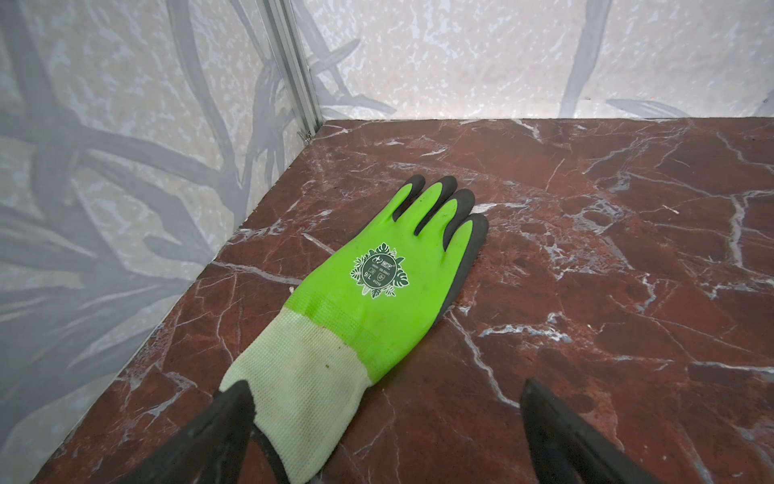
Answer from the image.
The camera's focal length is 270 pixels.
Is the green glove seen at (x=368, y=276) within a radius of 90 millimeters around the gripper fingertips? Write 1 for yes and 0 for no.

0

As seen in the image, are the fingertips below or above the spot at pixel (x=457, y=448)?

above

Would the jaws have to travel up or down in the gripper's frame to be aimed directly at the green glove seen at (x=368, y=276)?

down

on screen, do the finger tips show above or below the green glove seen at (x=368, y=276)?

below

